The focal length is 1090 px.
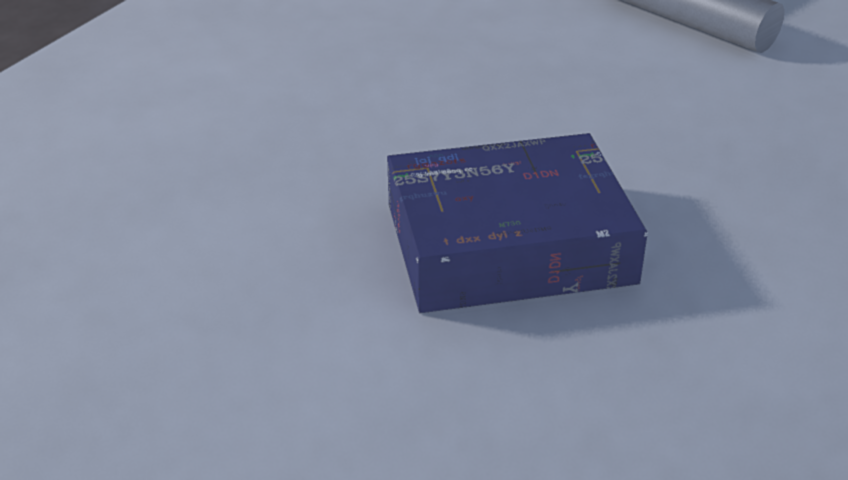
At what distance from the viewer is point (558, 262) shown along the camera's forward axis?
1.325 ft

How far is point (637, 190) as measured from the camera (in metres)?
0.469

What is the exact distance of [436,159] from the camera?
1.448 ft

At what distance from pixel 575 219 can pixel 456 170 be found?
0.055 metres

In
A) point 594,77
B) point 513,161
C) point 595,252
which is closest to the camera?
point 595,252

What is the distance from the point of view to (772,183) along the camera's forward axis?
0.473 meters

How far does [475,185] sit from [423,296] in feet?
0.174

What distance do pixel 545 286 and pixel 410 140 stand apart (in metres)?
0.124

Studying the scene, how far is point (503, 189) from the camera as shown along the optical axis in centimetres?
42.4

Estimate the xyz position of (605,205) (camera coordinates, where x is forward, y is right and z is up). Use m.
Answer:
(0.415, 0.069, 0.013)

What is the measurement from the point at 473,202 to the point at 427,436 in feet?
0.328

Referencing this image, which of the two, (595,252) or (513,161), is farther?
(513,161)

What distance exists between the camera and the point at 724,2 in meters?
0.562

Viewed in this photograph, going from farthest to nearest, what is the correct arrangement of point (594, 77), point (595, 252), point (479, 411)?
point (594, 77), point (595, 252), point (479, 411)

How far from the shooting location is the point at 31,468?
0.350 m

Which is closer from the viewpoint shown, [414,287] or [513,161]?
[414,287]

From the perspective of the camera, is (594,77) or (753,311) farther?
(594,77)

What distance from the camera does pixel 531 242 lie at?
398 millimetres

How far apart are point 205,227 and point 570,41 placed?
0.234 meters

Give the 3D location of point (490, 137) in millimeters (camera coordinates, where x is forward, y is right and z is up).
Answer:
(504, 31, 47)

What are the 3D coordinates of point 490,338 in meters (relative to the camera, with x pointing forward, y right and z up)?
(0.396, 0.024, -0.036)

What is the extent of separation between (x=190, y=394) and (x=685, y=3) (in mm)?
346

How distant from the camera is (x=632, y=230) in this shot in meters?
0.403
